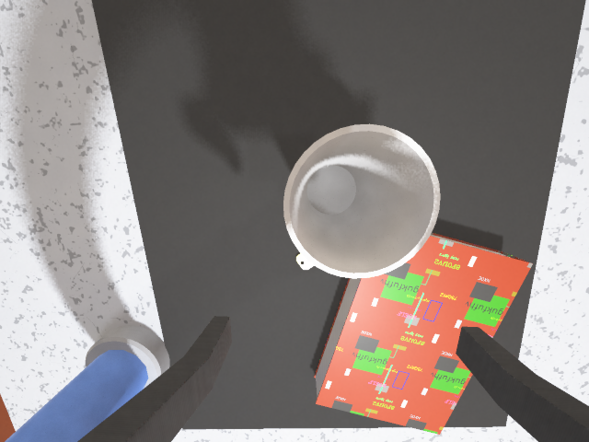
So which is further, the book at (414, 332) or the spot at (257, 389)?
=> The spot at (257, 389).
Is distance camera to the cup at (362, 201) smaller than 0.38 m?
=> Yes.
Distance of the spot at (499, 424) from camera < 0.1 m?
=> No.
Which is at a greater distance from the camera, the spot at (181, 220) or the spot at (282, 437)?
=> The spot at (282, 437).
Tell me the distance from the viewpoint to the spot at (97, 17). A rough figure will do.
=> 0.19 m.
